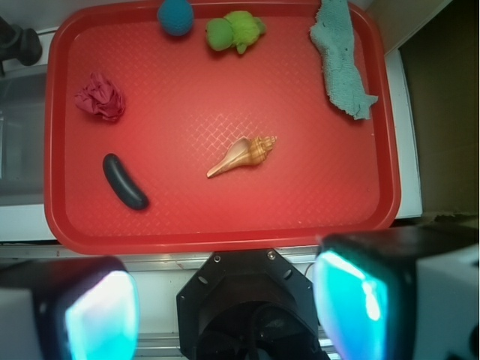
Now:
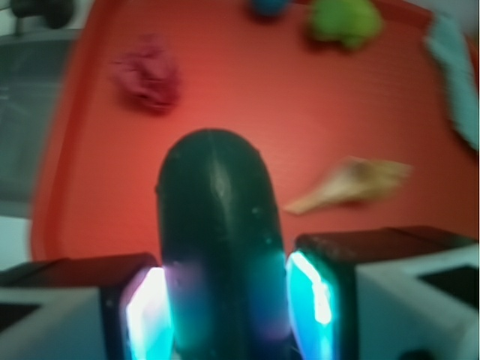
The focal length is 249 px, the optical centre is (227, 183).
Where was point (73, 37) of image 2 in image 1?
[43, 71]
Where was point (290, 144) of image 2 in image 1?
[203, 131]
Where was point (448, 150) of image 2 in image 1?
[325, 118]
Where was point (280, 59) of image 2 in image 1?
[192, 68]
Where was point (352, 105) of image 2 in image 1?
[247, 95]
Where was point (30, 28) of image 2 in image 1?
[10, 68]
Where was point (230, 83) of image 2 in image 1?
[158, 92]
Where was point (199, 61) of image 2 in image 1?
[134, 79]
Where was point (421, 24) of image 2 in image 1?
[307, 15]
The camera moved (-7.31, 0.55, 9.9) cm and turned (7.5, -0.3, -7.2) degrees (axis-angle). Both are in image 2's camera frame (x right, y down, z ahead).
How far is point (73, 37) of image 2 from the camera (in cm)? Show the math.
Match in image 1: (43, 71)
Lens distortion: too large to triangulate
Depth by eye ≈ 21.5 cm
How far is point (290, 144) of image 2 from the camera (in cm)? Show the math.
Match in image 1: (203, 131)
Lens distortion: small
With the camera's turn undone = (203, 131) rotated by (-7.5, 0.3, 7.2) degrees = (209, 162)
Shift in x = 209 − 290 = -81 px
Pixels from centre = 209 − 227 = -18 px
Depth = (focal length × move right − pixels from centre × move ahead) / shift = (249 × (-7.31) − (-18) × 9.9) / (-81) = (-1820.19 − (-178.2)) / (-81) = -1641.99 / (-81) = 20.3 cm
